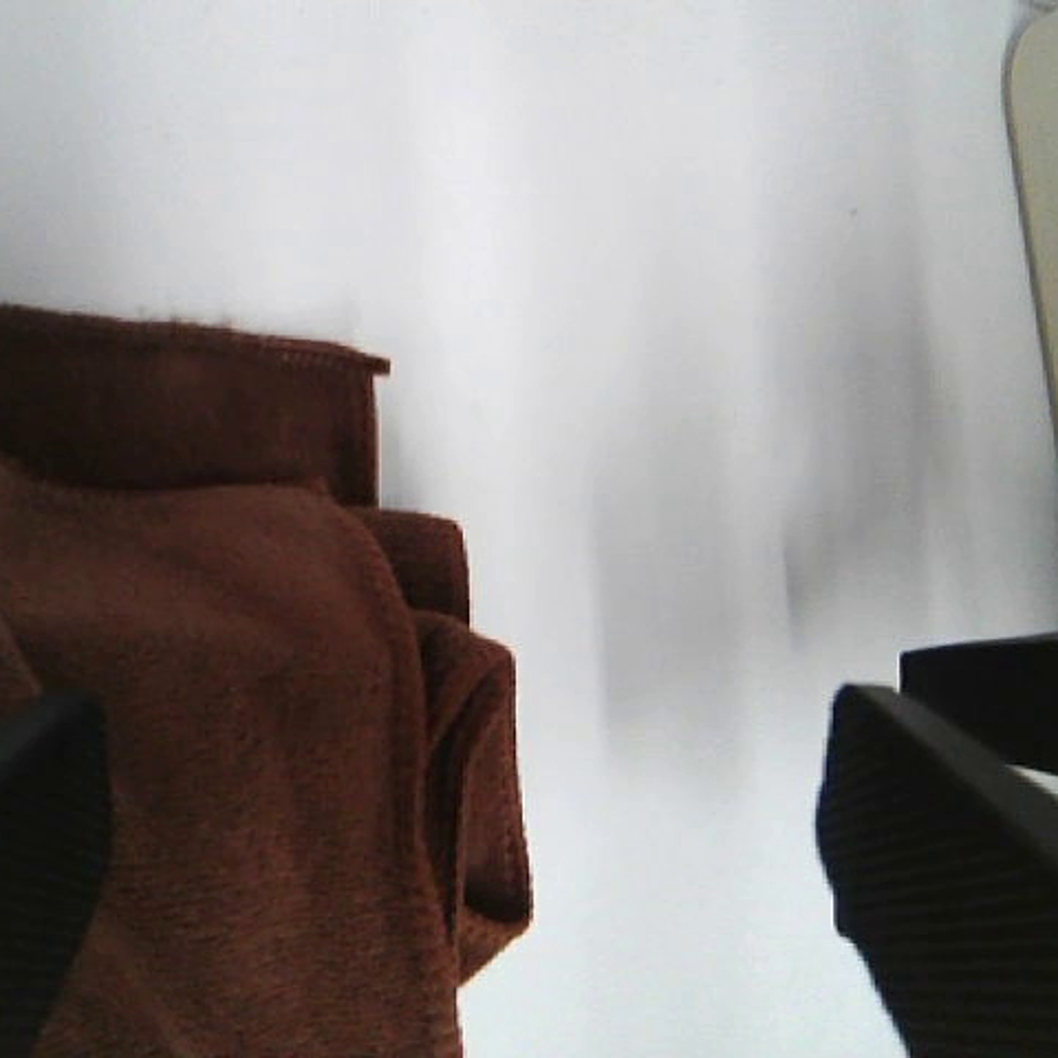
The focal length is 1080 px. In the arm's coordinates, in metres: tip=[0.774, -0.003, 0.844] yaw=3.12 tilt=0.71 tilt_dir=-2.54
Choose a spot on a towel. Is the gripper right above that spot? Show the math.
Towel: pixel (164, 664)
Spot straight below the gripper: (234, 689)
Error right in the image ≈ -0.011 m
Error up in the image ≈ 0.005 m
Image right, in the arm's axes = (cos(yaw), sin(yaw)) = (cos(3.12), sin(3.12)) = (-1.000, 0.022)
Image up, in the arm's axes = (-sin(yaw), cos(yaw)) = (-0.022, -1.000)
Move = error right * image right + error up * image up = -0.011 * (-1.000, 0.022) + 0.005 * (-0.022, -1.000) = (0.011, -0.005) m
Goal = tip + move = (0.774, -0.003) + (0.011, -0.005) = (0.785, -0.008) m
Length of the move = sqrt(0.011^2 + (-0.005)^2) = 0.012 m
Lined up (within 0.02 m)? 0.012 < 0.02, so yes
